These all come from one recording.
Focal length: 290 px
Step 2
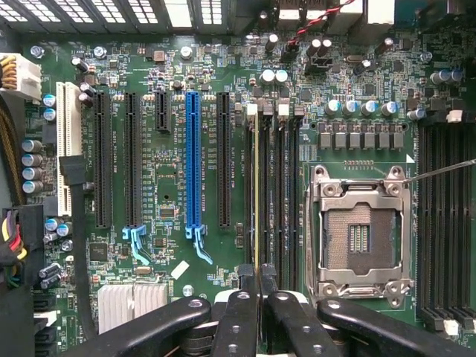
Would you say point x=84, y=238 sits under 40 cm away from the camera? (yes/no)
Yes

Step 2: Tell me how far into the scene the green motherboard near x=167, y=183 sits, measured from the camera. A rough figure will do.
20 cm

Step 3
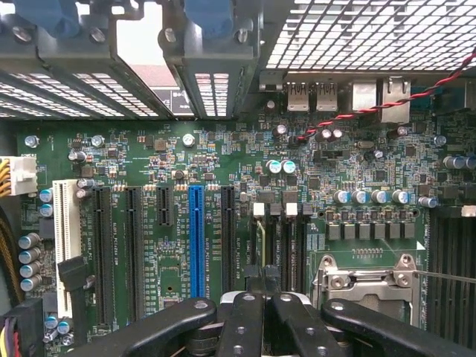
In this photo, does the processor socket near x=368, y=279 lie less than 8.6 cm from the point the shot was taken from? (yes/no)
No

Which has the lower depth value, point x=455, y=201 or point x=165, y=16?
Point x=165, y=16

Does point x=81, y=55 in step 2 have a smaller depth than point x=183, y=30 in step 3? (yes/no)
No

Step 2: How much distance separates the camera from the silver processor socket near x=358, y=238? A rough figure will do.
21 cm

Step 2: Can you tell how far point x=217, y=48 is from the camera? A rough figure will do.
20 cm

